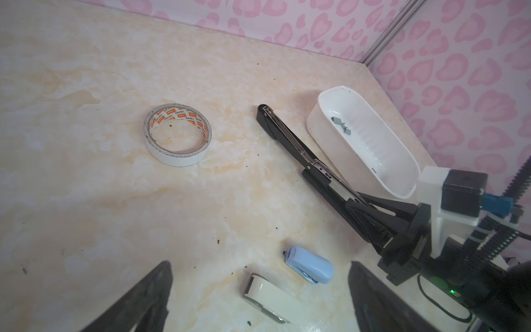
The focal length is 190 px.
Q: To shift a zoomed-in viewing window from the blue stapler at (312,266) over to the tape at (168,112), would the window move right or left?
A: Left
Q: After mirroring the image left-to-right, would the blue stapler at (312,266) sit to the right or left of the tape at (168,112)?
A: Left
